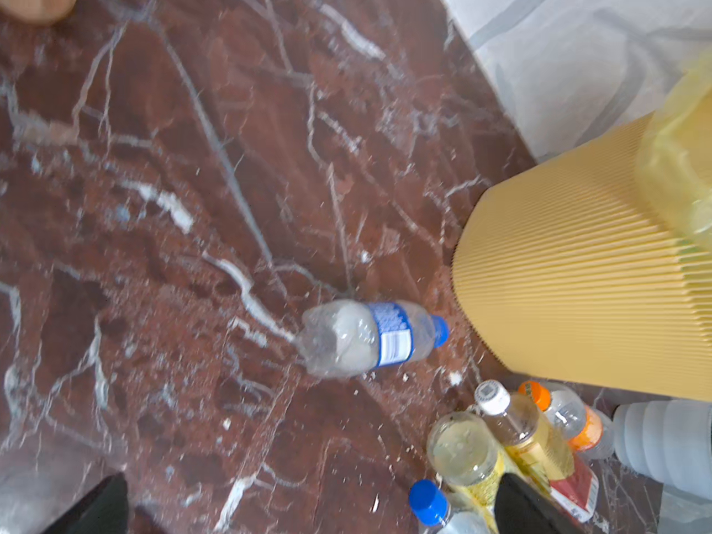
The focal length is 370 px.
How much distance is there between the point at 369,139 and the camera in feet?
1.34

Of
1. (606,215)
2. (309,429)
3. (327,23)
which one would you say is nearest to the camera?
(309,429)

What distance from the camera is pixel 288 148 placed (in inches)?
13.42

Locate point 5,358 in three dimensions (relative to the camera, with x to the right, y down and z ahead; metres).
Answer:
(-0.207, 0.050, 0.192)

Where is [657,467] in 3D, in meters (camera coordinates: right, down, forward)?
(0.431, 0.274, 0.591)

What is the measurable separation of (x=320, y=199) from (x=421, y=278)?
14.5 cm

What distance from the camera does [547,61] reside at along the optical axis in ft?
1.84

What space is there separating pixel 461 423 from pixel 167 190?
32.9cm

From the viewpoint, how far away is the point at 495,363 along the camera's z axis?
48.5 cm

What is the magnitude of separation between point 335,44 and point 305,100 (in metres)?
0.08

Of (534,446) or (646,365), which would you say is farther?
(534,446)

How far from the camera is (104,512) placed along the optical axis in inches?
2.99

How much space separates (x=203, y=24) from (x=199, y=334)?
24.3 cm

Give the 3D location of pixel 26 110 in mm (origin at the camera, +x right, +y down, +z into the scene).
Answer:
(-213, -95, 218)

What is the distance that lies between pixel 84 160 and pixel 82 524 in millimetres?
242

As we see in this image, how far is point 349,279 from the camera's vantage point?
36.1 cm

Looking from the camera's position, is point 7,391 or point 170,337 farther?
point 170,337

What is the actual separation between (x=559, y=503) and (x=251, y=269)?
408 millimetres

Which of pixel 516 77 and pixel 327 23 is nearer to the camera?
pixel 327 23

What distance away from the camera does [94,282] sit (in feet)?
0.74

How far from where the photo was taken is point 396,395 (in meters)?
0.38

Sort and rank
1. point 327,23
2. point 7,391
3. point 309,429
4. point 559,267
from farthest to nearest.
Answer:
point 327,23 → point 559,267 → point 309,429 → point 7,391

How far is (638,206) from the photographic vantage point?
0.32 metres
